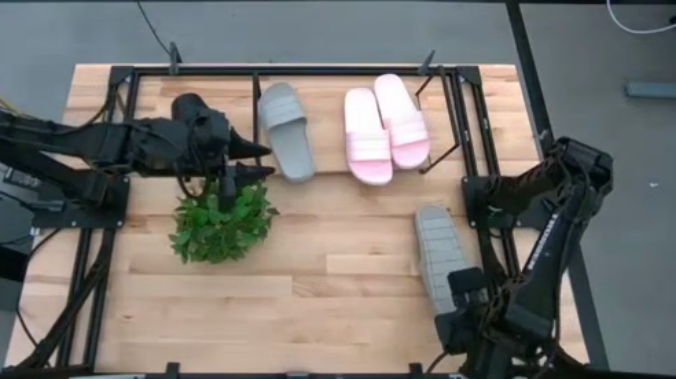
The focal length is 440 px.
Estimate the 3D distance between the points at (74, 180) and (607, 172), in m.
0.93
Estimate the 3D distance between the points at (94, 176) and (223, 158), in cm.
36.2
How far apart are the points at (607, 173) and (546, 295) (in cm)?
21.1
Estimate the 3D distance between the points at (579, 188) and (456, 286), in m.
0.29
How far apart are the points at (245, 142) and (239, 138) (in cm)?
1.2
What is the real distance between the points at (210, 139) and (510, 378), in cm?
62.6
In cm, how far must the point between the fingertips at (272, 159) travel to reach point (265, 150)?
2.2
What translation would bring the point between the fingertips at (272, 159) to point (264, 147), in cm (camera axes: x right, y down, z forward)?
-1.4, -2.1, 0.6
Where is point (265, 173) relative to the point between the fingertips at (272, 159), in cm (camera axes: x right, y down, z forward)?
-1.0, 2.1, -2.3
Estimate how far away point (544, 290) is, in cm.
60.2
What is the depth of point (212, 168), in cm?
68.6
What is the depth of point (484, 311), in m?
0.69
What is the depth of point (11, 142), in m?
0.65
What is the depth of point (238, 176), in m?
0.67
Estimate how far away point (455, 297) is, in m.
0.81
